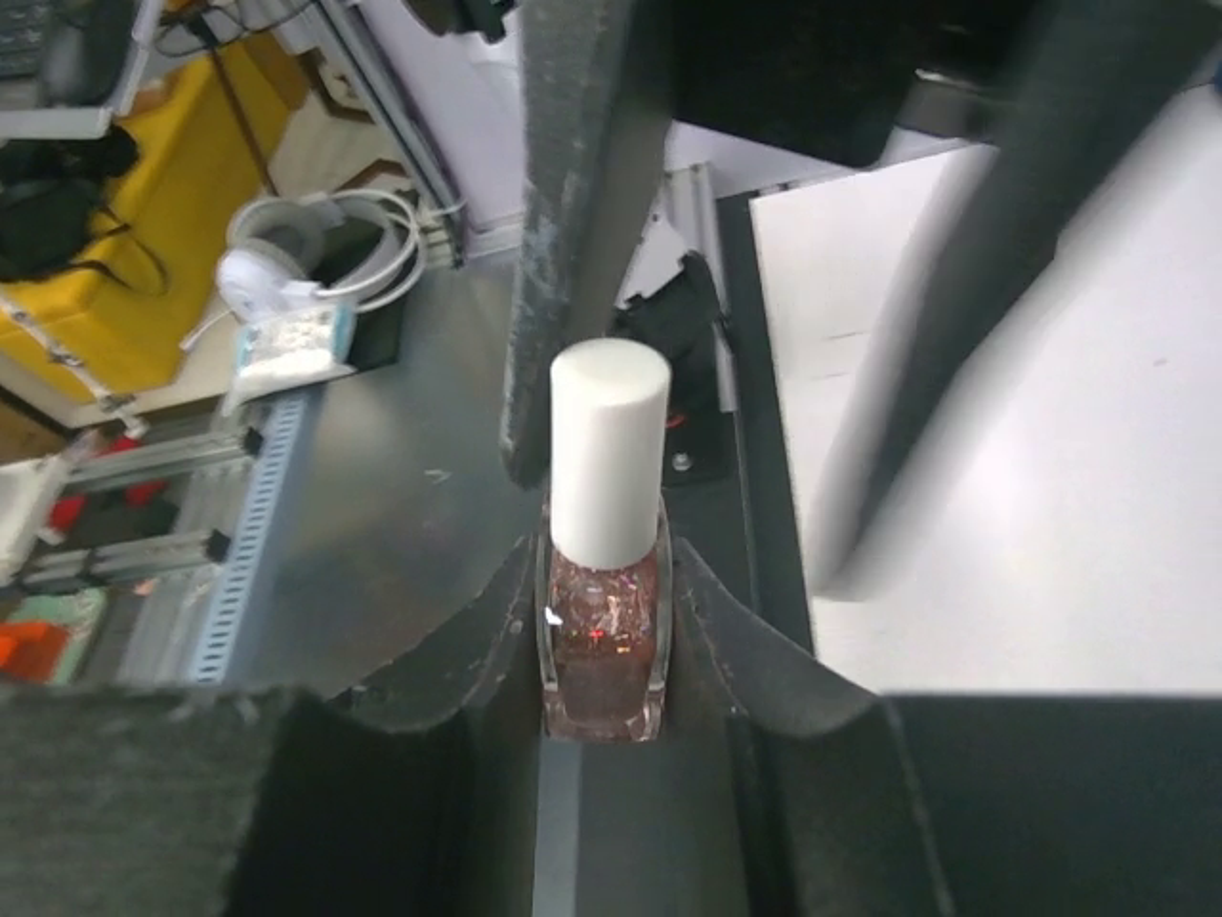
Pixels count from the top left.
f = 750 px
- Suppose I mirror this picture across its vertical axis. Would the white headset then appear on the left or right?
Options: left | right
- right
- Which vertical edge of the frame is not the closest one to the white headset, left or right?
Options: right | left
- right
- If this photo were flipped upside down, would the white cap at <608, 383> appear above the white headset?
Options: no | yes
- yes
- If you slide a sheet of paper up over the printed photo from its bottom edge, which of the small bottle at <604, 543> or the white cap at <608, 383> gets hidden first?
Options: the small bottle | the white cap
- the small bottle
